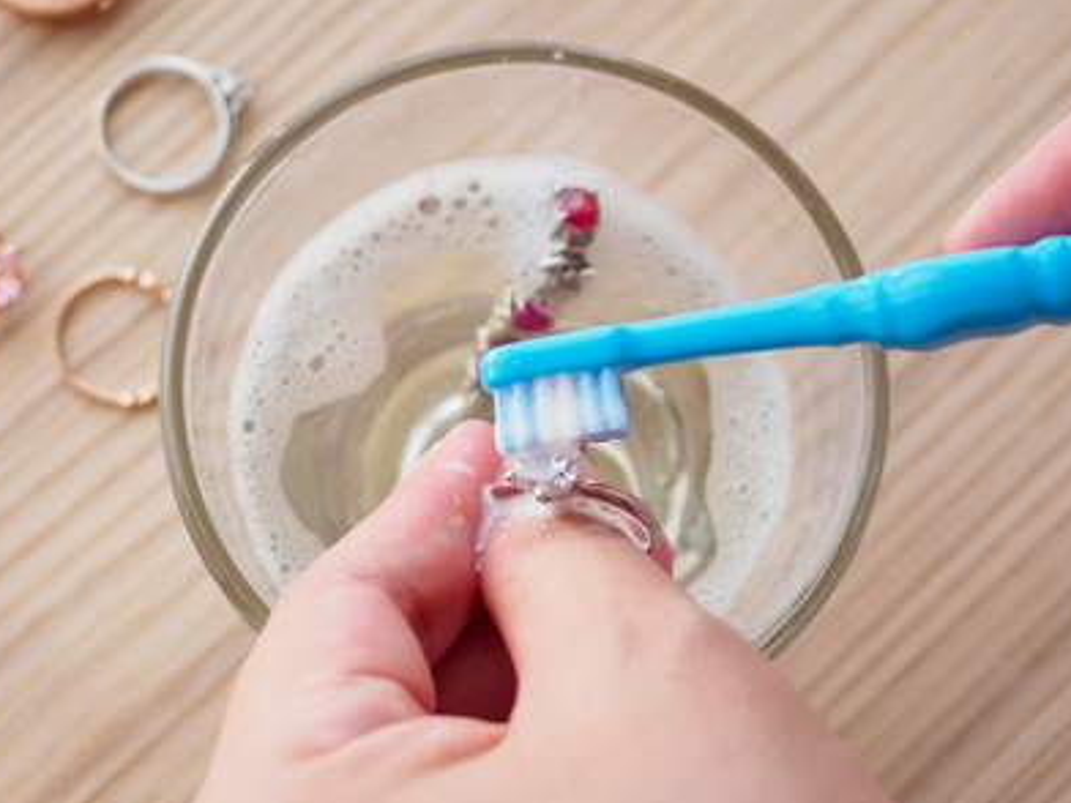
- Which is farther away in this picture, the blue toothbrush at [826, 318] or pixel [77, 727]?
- pixel [77, 727]
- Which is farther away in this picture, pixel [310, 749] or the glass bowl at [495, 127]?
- the glass bowl at [495, 127]
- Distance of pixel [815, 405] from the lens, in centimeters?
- Looks like 22.9 centimeters.
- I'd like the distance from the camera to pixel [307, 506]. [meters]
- About 0.236 meters from the camera.
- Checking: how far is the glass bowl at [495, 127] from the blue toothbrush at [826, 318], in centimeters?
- My estimate is 7.4 centimeters.
